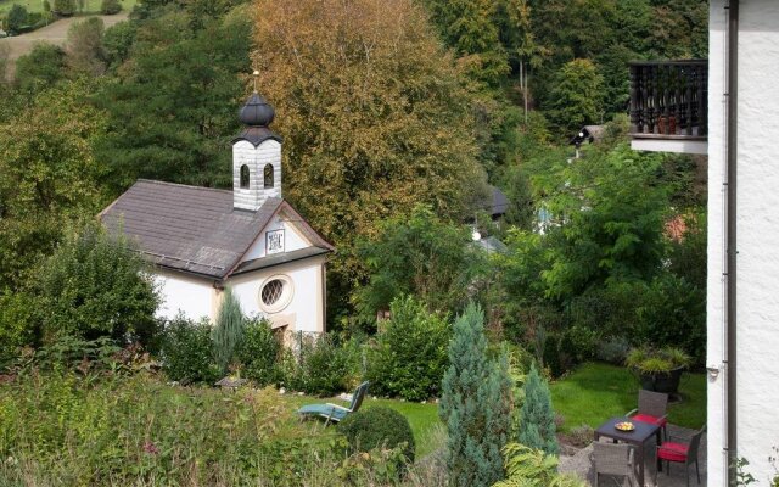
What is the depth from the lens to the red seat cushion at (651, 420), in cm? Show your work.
Opposite edges: (631, 417), (666, 420)
True size across the line of sight ≈ 38.0 cm
Size in the image = √((666 - 631)² + (420 - 417)²) = 35 px
Focal length ≈ 1090 px
Depth = focal length × true size / size in the image = 1090 × 38.0 / 35 = 1183.4 cm
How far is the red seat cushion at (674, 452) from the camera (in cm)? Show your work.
Opposite edges: (657, 450), (688, 453)
True size across the line of sight ≈ 31.3 cm
Size in the image = √((688 - 657)² + (453 - 450)²) = 31 px
Depth = focal length × true size / size in the image = 1090 × 31.3 / 31 = 1100.5 cm
